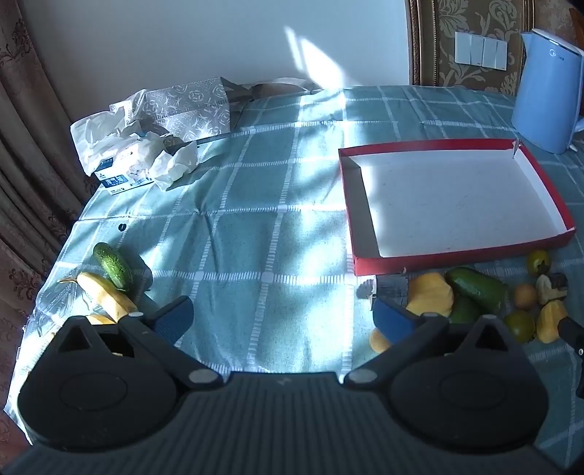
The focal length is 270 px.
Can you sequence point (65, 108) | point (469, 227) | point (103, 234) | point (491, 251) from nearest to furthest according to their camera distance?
point (491, 251) < point (469, 227) < point (103, 234) < point (65, 108)

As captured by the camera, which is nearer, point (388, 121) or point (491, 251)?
point (491, 251)

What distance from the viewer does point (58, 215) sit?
760mm

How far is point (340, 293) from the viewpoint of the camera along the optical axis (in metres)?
0.267

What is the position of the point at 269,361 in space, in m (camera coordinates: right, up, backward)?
(-0.013, -0.121, -0.234)

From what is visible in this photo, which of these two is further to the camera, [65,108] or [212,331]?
[65,108]

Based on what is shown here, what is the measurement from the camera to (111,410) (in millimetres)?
41

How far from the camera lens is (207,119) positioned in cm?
50.6

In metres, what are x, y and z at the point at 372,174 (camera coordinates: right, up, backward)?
(0.126, 0.081, -0.365)

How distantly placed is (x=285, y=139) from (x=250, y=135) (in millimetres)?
79

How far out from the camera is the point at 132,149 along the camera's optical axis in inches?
17.28

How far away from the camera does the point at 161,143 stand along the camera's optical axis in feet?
1.649

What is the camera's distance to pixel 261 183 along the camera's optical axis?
15.87 inches

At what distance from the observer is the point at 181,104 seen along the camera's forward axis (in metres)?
0.488

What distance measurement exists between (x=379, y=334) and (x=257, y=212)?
22.4cm

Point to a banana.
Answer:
(106, 292)

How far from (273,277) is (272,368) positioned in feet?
0.332

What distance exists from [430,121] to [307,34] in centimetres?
42.6
